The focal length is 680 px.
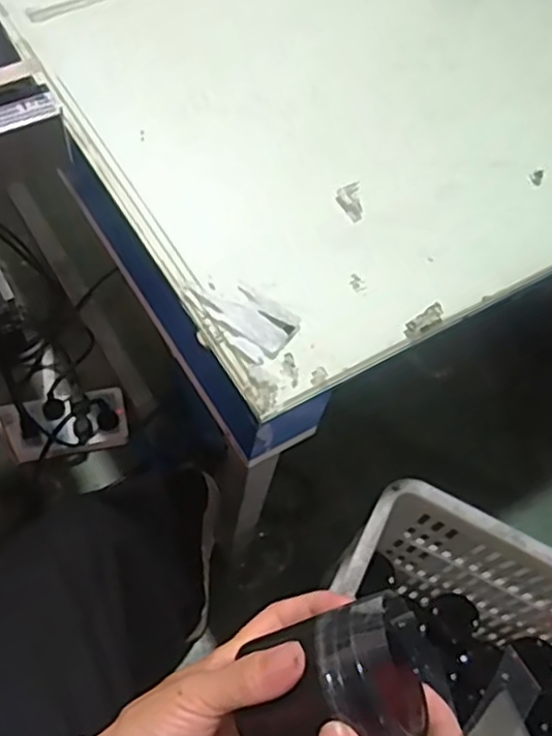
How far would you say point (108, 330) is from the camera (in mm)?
1133

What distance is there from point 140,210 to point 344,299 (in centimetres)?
19.1

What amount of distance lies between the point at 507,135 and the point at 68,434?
71.6 cm

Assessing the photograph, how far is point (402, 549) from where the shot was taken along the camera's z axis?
90.1 cm

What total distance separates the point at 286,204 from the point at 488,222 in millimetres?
173

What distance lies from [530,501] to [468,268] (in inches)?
26.54

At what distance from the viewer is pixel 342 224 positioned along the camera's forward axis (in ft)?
1.96

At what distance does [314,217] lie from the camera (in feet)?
1.96

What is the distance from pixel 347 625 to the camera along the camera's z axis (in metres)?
0.28

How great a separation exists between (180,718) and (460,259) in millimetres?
440

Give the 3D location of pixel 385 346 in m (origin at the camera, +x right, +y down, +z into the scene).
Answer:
(0.083, -0.014, 0.542)

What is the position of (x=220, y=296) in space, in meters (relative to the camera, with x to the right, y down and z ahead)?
(-0.046, -0.055, 0.547)

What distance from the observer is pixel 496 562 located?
79.6 centimetres

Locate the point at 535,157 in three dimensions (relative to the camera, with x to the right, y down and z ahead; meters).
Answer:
(0.231, -0.186, 0.652)

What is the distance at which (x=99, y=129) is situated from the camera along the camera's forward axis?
60.9 cm

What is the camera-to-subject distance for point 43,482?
40.66 inches

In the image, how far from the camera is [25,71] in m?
0.49

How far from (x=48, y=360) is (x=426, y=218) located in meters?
0.75
